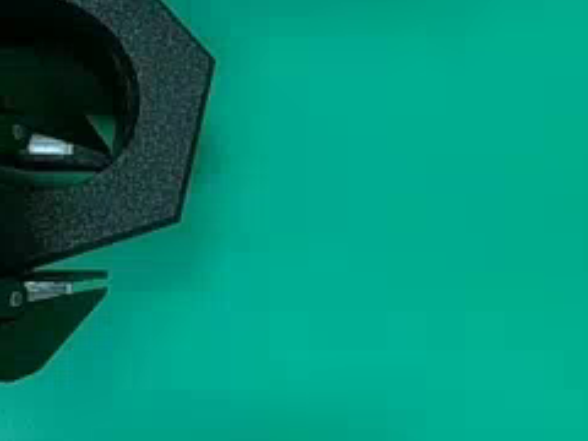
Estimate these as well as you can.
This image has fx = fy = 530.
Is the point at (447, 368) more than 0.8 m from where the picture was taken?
no

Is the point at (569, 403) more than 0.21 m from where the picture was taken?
yes

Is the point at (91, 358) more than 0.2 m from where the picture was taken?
yes

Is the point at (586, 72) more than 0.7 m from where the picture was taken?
no

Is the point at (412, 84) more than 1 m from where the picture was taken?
no

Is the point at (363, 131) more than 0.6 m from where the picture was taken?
no

